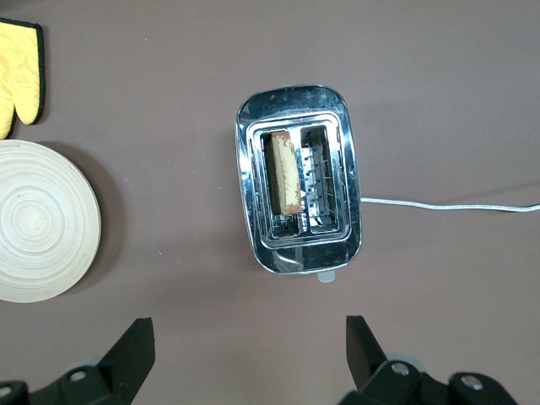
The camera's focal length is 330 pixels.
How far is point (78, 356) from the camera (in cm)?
66.0
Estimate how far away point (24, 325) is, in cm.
66.0
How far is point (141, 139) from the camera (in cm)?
61.5
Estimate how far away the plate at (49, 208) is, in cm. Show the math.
Actual span ≈ 28.0 cm
Opposite edges: (50, 149), (50, 297)
Apparent span = 297 - 149 = 148 px
Distance from the camera = focal length * actual span / apparent span = 330 * 28.0 / 148 = 62.4 cm
